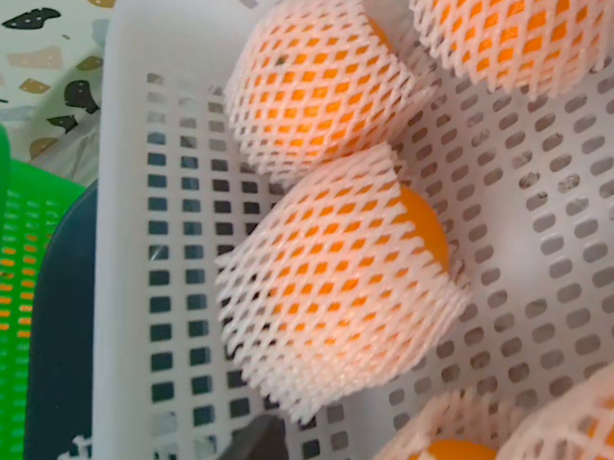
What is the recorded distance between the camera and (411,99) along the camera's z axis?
0.806 ft

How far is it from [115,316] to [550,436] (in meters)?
0.168

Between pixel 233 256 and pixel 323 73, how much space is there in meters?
0.081

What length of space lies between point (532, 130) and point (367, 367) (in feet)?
0.369

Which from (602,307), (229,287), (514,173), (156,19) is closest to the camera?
(602,307)

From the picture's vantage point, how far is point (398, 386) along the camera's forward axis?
0.856ft

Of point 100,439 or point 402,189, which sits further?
point 100,439

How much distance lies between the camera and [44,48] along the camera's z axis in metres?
0.519

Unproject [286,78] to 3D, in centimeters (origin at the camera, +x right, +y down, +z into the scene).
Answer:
(-0.8, -6.2, 24.8)

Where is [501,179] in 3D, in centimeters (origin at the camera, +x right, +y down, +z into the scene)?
(8.5, -2.0, 23.2)

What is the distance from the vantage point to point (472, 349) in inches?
9.20

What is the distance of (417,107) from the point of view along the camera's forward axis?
248mm

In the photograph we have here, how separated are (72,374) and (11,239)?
3.44 inches

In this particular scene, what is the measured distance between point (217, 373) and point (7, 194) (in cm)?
23.2

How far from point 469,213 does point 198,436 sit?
13.3 centimetres

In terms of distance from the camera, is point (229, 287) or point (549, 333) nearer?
point (549, 333)

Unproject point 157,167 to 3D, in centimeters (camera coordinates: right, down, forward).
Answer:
(-6.2, -2.8, 27.3)

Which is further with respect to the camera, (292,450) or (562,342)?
(292,450)

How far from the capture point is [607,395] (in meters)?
0.140

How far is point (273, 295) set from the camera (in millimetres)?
230

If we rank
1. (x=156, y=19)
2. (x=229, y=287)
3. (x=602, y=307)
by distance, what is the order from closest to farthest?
1. (x=602, y=307)
2. (x=229, y=287)
3. (x=156, y=19)

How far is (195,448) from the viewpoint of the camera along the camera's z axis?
240 millimetres

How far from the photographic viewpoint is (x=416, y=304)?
0.654 feet
